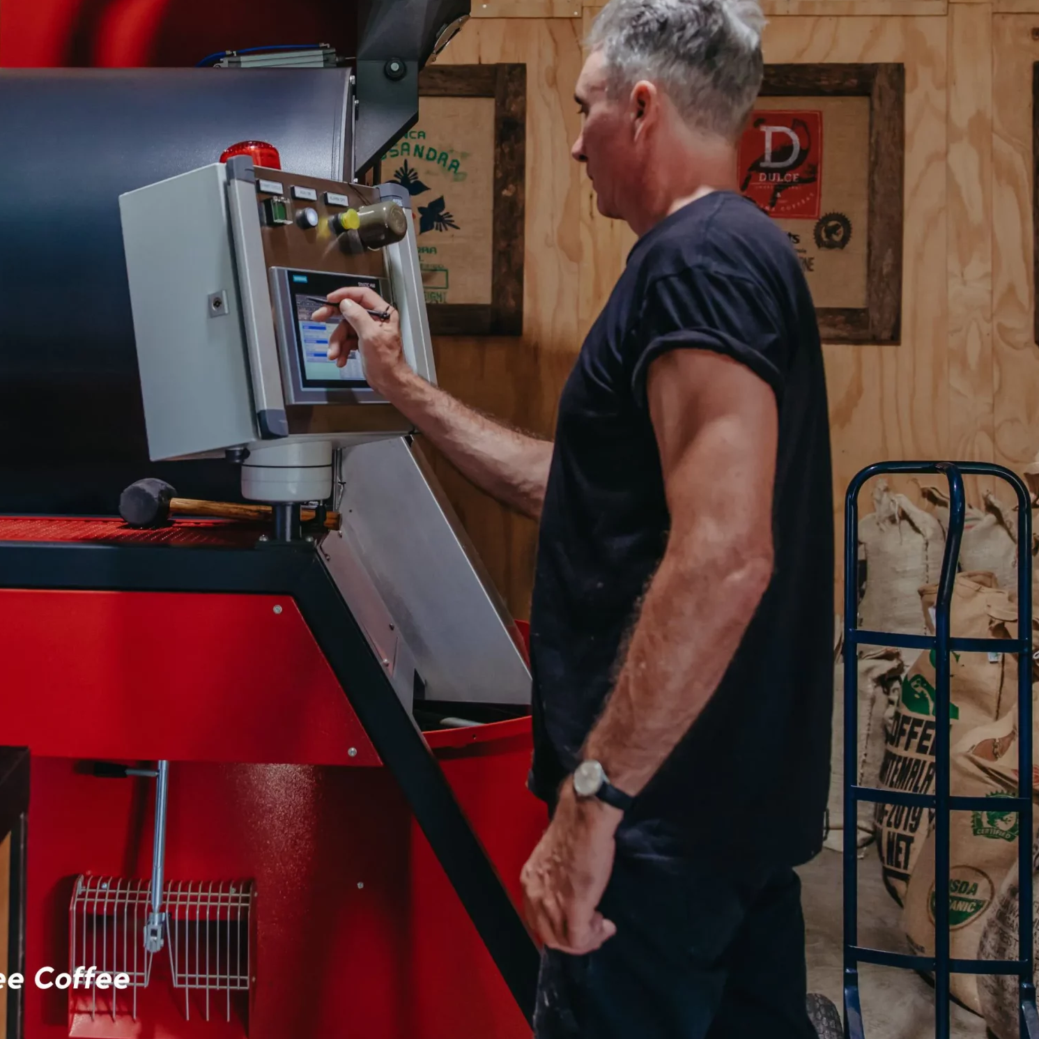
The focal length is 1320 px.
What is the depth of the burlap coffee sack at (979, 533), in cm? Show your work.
Edges: (924, 487), (1014, 590)
Actual size ≈ 32.3 cm
Size in the image = √((1014 - 924)² + (590 - 487)²) = 137 px
Depth = focal length × actual size / size in the image = 1320 × 32.3 / 137 = 311.2 cm
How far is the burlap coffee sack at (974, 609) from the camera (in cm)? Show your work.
Edges: (921, 605), (1017, 605)
Actual size ≈ 20.2 cm
Size in the image = 1017 - 921 = 96 px
Depth = focal length × actual size / size in the image = 1320 × 20.2 / 96 = 277.8 cm
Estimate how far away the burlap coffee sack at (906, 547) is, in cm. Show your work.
Edges: (882, 479), (870, 630)
Actual size ≈ 35.6 cm
Size in the image = √((882 - 870)² + (630 - 479)²) = 151 px
Depth = focal length × actual size / size in the image = 1320 × 35.6 / 151 = 311.2 cm
